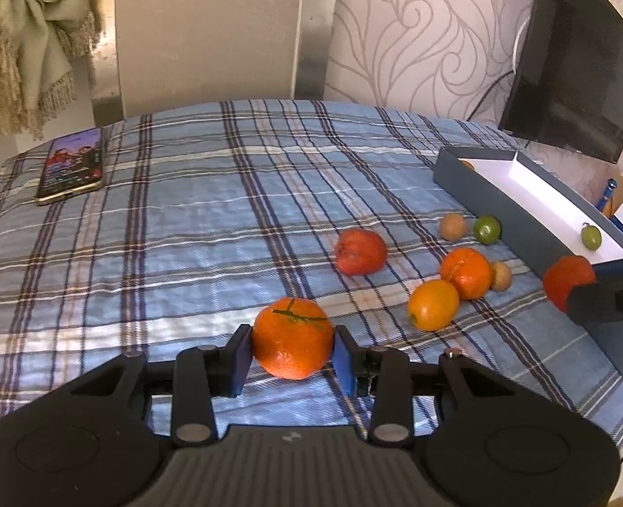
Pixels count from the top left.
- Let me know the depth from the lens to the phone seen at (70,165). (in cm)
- Approximately 28.9cm
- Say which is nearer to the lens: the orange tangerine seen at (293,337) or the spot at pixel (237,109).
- The orange tangerine seen at (293,337)
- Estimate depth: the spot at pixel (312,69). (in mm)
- Approximately 494mm
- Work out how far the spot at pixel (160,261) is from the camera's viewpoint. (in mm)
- Approximately 216mm
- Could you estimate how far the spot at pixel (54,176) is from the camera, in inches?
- Approximately 10.7in
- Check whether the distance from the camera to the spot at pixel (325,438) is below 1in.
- No
